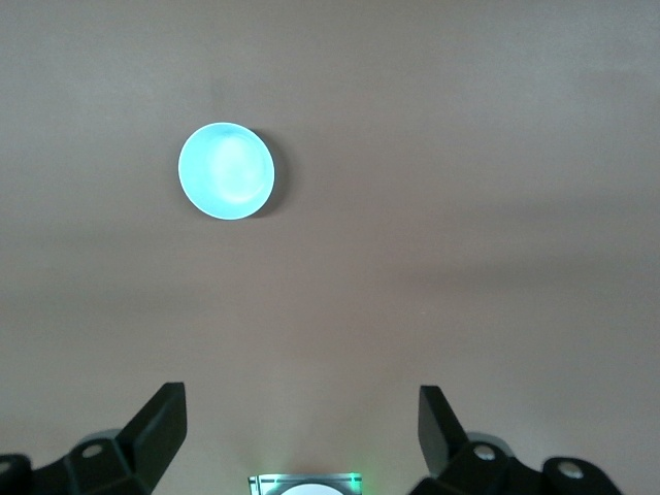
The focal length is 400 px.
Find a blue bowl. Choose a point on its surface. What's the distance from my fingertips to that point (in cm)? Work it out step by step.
Where the fingertips would meet: at (306, 394), depth ≈ 16.4 cm
Blue bowl: at (225, 162), depth ≈ 53.2 cm
Forward = object depth - fingertip depth = 53.2 - 16.4 = 36.8 cm
Right of the fingertips ≈ -13.2 cm
Down from the fingertips ≈ -17.5 cm
Straight-line distance = sqrt(forward^2 + right^2 + down^2) = sqrt(36.8^2 + (-13.2)^2 + (-17.5)^2) = 42.8 cm
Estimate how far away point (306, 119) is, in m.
0.518
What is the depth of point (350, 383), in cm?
63.4
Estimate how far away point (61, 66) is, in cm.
50.3
